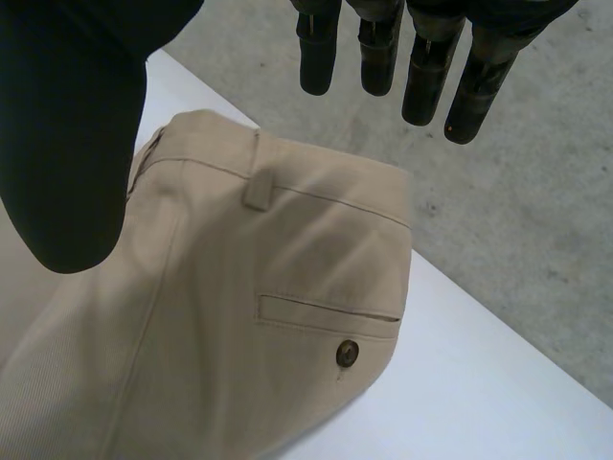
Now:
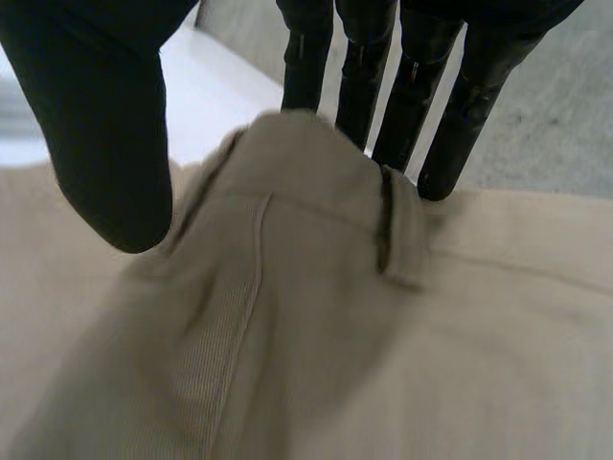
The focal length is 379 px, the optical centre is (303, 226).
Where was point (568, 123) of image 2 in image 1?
[439, 136]
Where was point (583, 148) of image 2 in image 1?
[449, 156]
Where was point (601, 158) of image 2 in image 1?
[461, 165]
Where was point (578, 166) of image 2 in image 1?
[446, 170]
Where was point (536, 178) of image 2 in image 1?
[418, 179]
